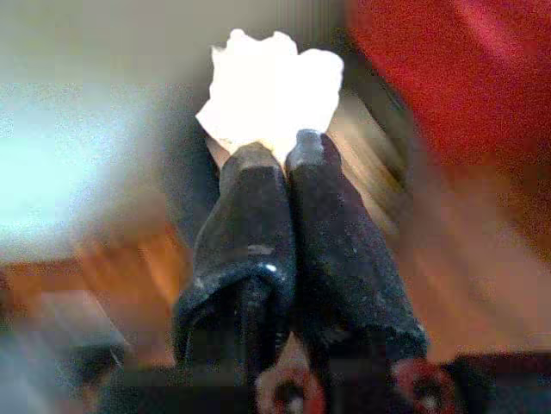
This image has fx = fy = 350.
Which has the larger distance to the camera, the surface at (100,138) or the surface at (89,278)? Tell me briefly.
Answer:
I think the surface at (89,278).
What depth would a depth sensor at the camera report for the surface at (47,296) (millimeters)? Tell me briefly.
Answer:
The depth is 853 millimeters.
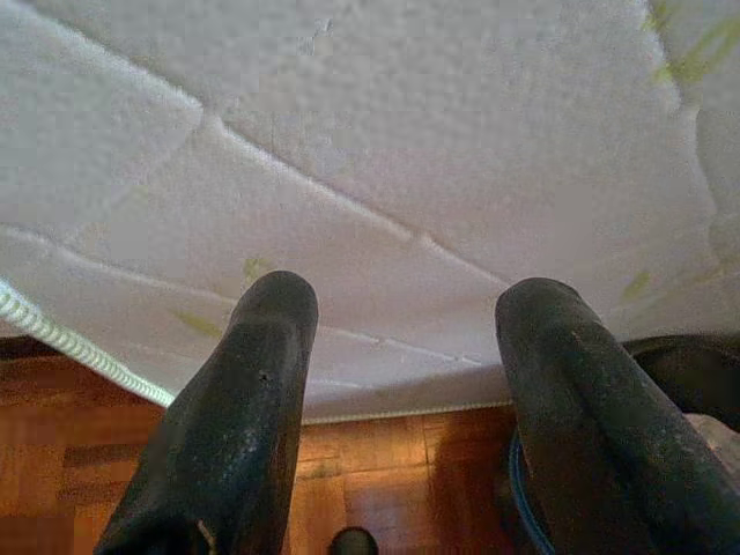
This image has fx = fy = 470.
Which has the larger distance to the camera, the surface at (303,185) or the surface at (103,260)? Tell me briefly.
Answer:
I think the surface at (103,260).
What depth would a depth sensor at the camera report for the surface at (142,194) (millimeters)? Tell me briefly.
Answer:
The depth is 159 millimeters.
